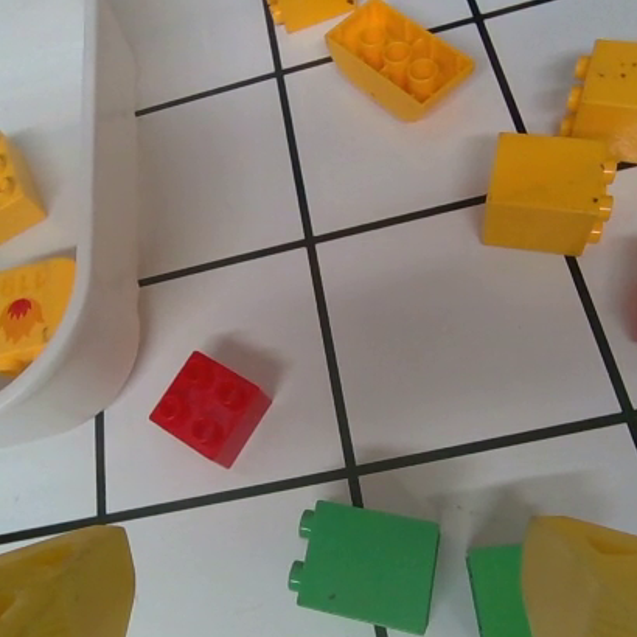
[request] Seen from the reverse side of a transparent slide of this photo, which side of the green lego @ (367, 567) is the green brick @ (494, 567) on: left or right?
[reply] left
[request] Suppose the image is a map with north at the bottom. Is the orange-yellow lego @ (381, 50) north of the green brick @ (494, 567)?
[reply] no
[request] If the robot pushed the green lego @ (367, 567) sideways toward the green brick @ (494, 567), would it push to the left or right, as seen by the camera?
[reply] right
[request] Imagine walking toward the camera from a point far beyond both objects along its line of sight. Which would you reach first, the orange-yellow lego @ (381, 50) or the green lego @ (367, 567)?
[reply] the orange-yellow lego
